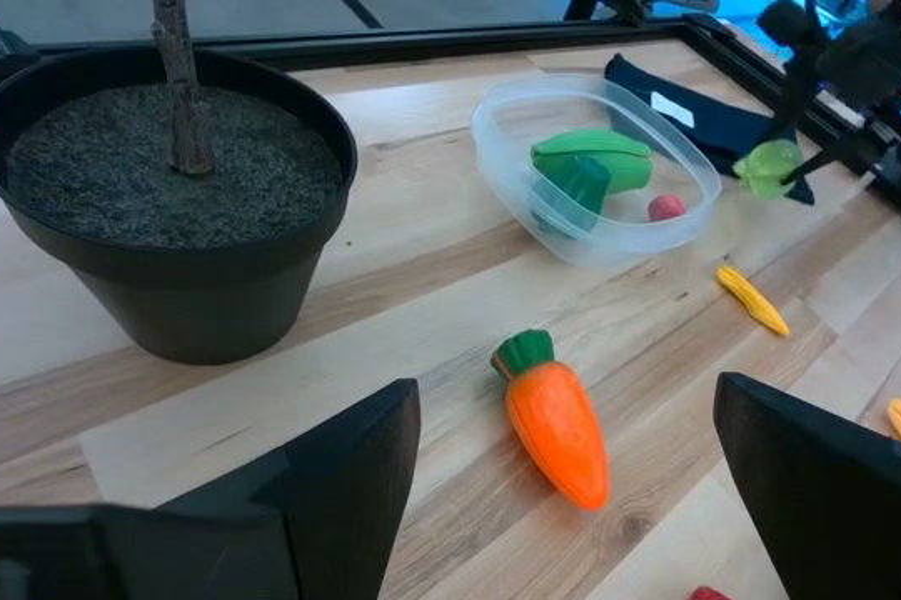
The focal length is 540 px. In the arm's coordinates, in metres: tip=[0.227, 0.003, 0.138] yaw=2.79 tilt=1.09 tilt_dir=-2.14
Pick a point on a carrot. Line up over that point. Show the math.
Carrot: at (549, 405)
Going straight down, the gripper lands at: (402, 580)
Gap right in the picture ≈ 0.054 m
Gap up in the picture ≈ 0.073 m
Picture right, in the arm's axes = (cos(yaw), sin(yaw)) = (cos(2.79), sin(2.79)) = (-0.939, 0.344)
Picture up, in the arm's axes = (-sin(yaw), cos(yaw)) = (-0.344, -0.939)
Move = gap right * picture right + gap up * picture up = 0.054 * (-0.939, 0.344) + 0.073 * (-0.344, -0.939) = (-0.076, -0.050) m
New position = tip + move = (0.227, 0.003) + (-0.076, -0.050) = (0.151, -0.047) m
Length of the move = sqrt((-0.076)^2 + (-0.050)^2) = 0.091 m
Lined up before the move (within 0.02 m)? 0.091 >= 0.02, so no
